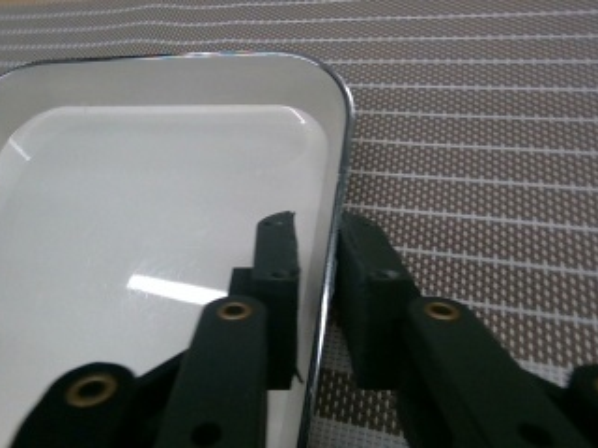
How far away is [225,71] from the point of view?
0.13 metres

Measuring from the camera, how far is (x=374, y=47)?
15.6 cm

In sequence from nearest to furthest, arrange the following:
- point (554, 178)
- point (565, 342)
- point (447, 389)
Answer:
point (447, 389) → point (565, 342) → point (554, 178)

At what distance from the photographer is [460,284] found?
0.353ft

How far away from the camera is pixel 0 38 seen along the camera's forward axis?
209 millimetres

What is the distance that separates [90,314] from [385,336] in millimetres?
78

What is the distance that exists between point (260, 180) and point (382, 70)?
0.07 m

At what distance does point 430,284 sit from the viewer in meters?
0.11

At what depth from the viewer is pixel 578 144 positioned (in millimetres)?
121

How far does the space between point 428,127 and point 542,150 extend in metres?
0.03

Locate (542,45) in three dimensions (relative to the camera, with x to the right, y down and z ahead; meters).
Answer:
(0.083, -0.061, 0.142)

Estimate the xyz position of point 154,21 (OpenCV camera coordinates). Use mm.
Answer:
(-70, -97, 191)

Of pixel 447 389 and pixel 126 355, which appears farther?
pixel 126 355

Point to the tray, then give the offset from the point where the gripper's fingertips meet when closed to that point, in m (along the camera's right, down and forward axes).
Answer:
(146, 187), offset (-0.053, -0.018, 0.017)

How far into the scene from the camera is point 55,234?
12.7cm

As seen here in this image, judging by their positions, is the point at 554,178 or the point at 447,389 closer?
the point at 447,389

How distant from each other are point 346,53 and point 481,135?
0.200 feet

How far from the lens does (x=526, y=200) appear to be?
116 millimetres
